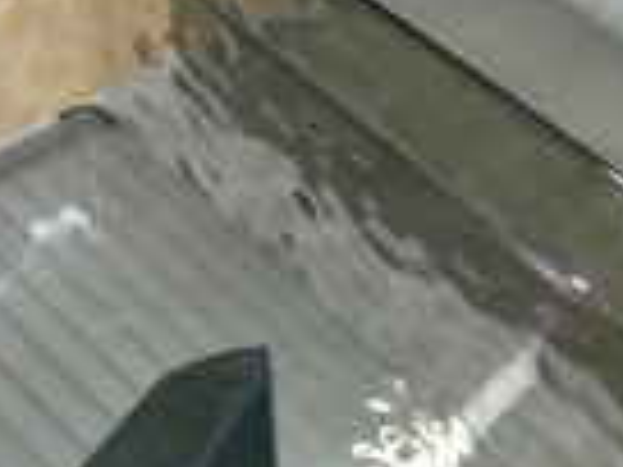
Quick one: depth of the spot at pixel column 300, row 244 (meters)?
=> 0.294 m
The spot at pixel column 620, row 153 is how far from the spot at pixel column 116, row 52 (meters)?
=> 0.174 m
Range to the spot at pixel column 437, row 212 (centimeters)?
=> 23.7 cm
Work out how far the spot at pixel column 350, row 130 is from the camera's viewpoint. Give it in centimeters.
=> 24.8 cm
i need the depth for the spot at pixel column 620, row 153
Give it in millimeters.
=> 353 mm
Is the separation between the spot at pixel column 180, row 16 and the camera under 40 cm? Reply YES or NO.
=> YES
